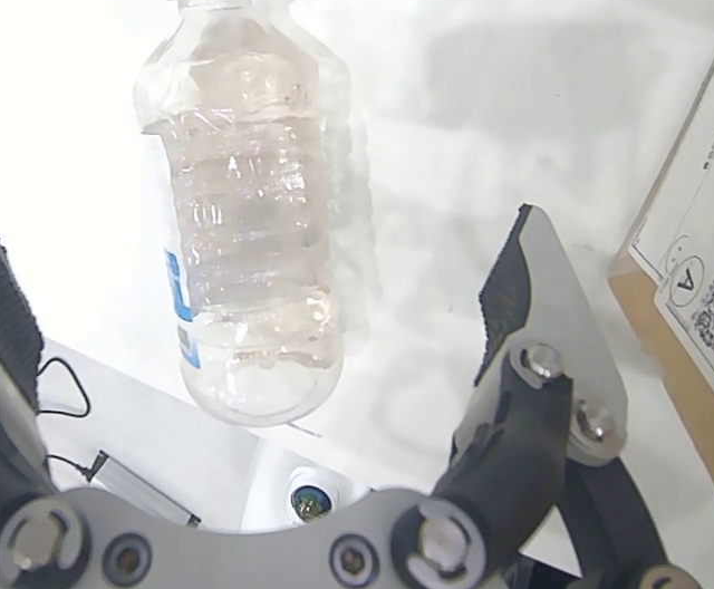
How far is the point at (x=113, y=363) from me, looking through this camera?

30.0 cm

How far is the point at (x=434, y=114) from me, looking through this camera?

20.4 cm

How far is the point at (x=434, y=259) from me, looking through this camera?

23.5 cm

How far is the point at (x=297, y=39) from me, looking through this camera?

19.5 cm

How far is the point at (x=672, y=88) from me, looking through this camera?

18.9 cm

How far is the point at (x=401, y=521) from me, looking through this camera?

7.0 cm

